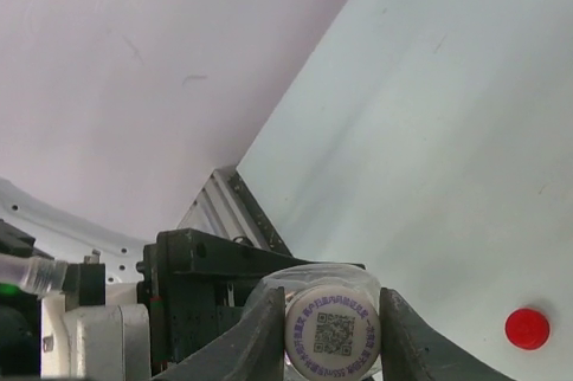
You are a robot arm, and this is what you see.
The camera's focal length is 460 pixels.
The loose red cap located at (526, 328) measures 0.033 meters across.
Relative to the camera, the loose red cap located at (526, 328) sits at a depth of 0.359 meters.
